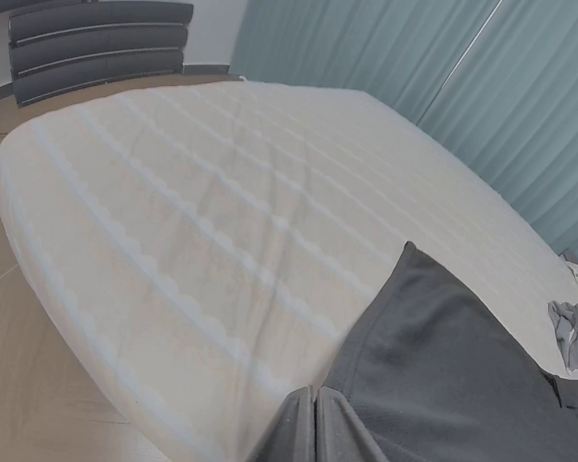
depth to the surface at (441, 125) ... 1.33 m
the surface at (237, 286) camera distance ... 0.23 m
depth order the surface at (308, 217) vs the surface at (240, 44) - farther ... The surface at (240, 44)
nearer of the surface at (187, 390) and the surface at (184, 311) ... The surface at (187, 390)
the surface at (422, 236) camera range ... 0.41 m
